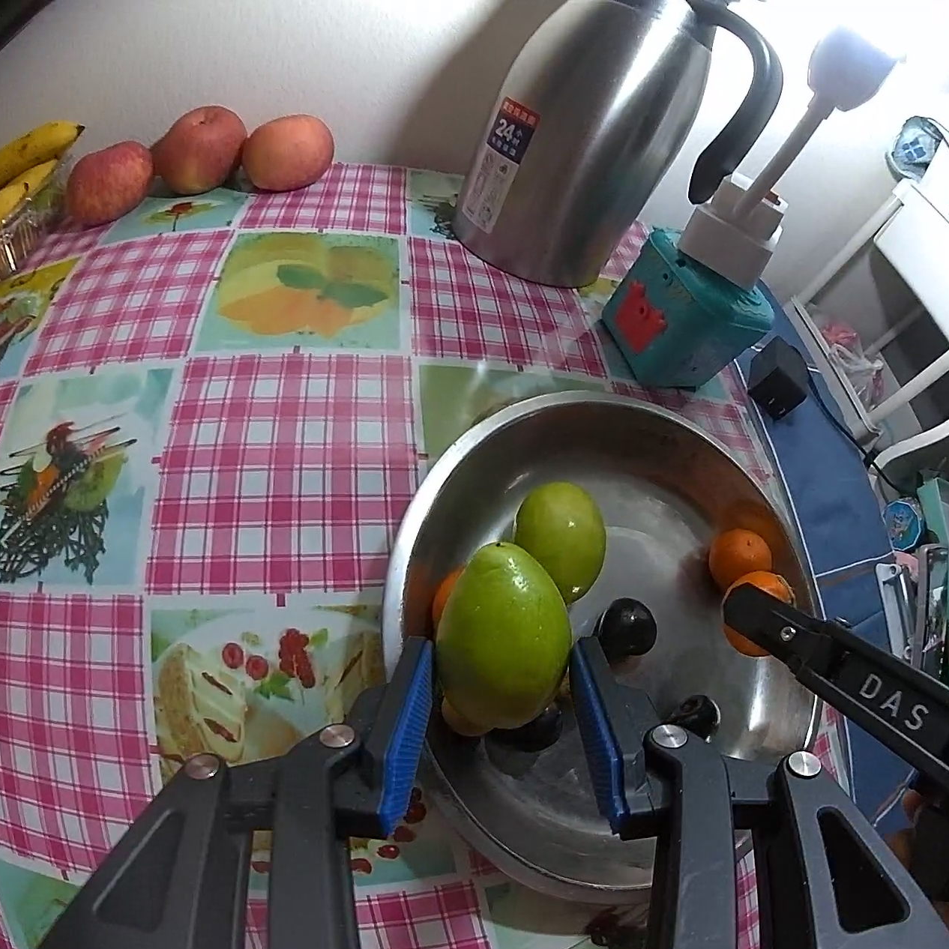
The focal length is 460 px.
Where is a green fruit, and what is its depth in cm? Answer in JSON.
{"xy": [503, 641], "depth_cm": 10.2}
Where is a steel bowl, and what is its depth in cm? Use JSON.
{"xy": [666, 485], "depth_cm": 24.5}
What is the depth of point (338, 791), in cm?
6.2
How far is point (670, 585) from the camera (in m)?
0.229
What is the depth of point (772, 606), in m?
0.147
